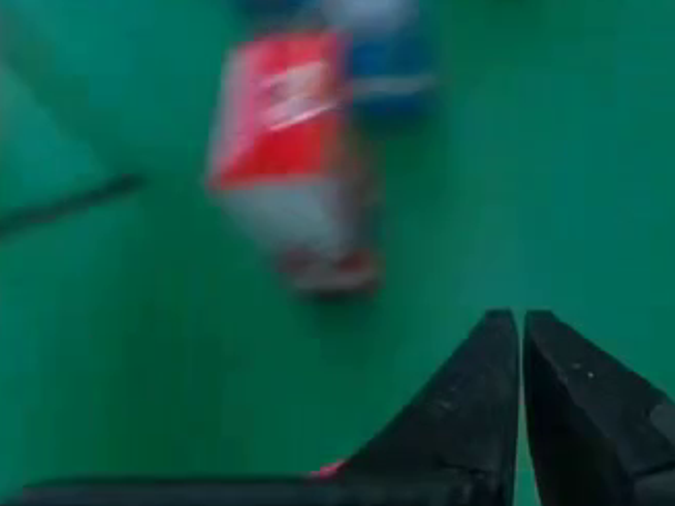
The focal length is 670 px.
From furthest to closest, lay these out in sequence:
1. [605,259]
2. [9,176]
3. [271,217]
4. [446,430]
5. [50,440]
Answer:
[9,176], [50,440], [605,259], [271,217], [446,430]

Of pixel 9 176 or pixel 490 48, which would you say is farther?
pixel 9 176

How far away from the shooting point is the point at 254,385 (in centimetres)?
35.3

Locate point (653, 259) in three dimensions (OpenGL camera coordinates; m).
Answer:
(0.165, -0.004, -0.329)

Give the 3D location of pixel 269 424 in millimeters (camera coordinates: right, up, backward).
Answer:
(-31, -83, -342)

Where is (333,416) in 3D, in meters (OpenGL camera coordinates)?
(0.000, -0.079, -0.335)

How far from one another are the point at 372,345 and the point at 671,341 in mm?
150

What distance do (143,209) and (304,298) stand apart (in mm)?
120

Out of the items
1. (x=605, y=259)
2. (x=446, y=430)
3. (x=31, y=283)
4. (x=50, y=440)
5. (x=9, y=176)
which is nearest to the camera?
(x=446, y=430)

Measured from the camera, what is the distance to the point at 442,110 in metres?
0.403

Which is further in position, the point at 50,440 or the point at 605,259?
the point at 50,440

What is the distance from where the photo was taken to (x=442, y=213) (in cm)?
37.1

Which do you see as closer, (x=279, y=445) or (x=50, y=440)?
(x=279, y=445)

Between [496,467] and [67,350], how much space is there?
366mm

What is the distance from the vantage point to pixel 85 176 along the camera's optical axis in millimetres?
441

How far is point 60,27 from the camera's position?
20.07 inches

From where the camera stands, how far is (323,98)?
0.874 feet

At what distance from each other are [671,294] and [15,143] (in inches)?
16.20

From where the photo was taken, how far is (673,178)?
0.346 meters

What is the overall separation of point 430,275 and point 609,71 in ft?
0.571

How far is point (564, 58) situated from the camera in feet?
1.311

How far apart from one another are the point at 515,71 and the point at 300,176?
0.692 feet

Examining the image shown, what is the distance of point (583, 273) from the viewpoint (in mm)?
335
